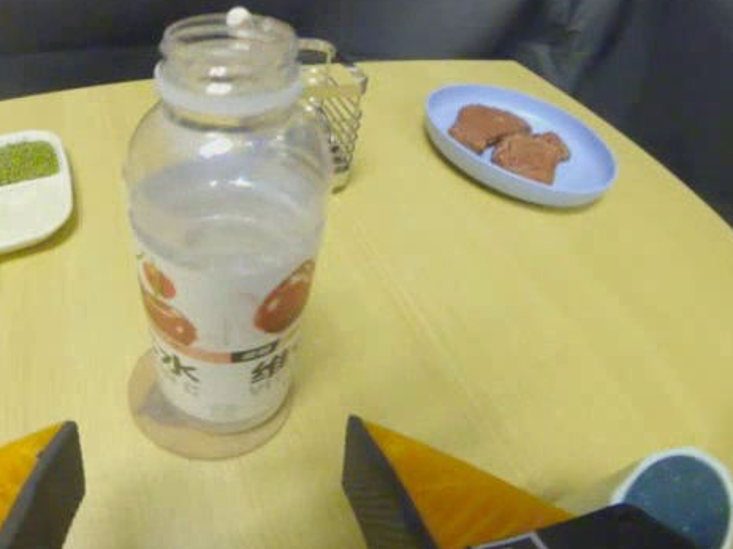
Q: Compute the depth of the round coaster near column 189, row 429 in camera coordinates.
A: About 22.6 centimetres
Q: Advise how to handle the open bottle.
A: Grip it gently around the body and keep it upright, since it has no cap and could spill.
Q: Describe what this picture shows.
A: A gripper is over a light wood-coloured table with a clear bottle on a round coaster, a blue plate of brown pieces, a white dish with something green, a small metal wire basket and a cup.
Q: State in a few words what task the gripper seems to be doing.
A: Possibly reaching for the bottle
